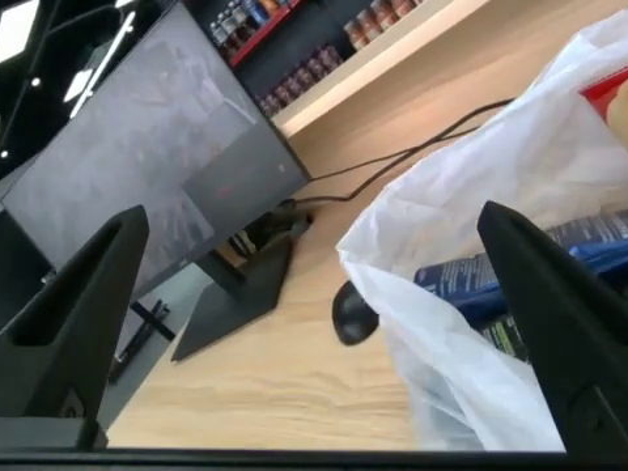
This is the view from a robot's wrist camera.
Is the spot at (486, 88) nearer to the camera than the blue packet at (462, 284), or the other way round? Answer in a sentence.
Of the spot at (486, 88) and the blue packet at (462, 284), the one nearer the lens is the blue packet at (462, 284).

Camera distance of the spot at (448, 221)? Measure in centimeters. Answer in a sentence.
From the lens, the spot at (448, 221) is about 31.1 centimeters away.

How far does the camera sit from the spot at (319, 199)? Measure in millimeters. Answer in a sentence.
The spot at (319, 199) sits 688 millimeters from the camera.

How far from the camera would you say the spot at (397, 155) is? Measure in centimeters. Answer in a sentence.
From the viewpoint of this photo, the spot at (397, 155) is 60.4 centimeters away.

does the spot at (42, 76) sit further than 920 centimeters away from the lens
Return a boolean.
false

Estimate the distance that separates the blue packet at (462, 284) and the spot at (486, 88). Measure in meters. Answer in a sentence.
A string stretched from the blue packet at (462, 284) to the spot at (486, 88) would measure 0.305 meters.

